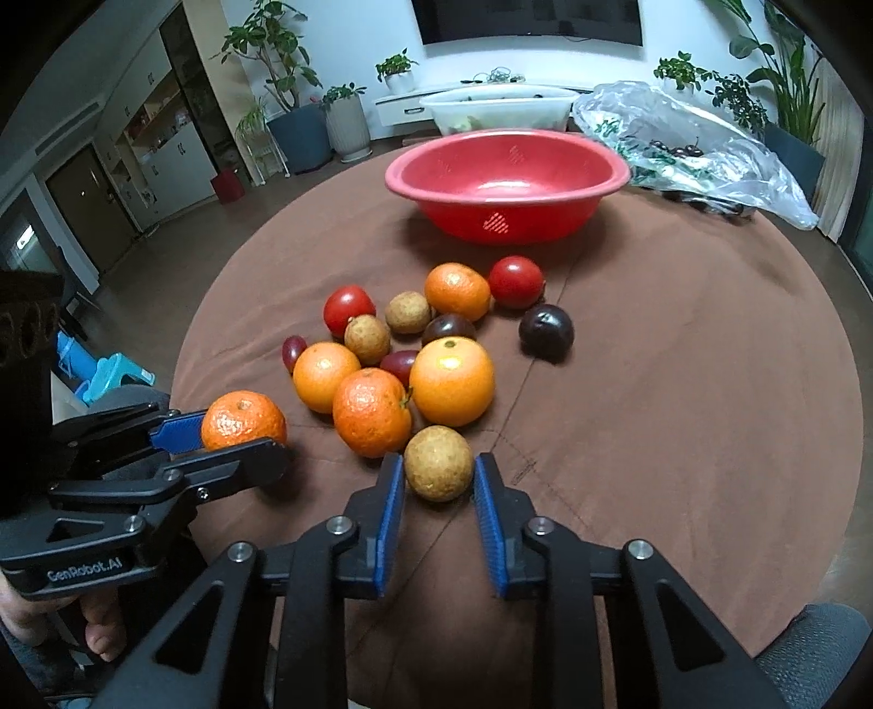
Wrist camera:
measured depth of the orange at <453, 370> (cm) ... 13.4
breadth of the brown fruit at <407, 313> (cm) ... 2.6
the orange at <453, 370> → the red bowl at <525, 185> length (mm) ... 253
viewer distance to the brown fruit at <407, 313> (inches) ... 7.1
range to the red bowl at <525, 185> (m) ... 0.283
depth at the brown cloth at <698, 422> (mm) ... 129
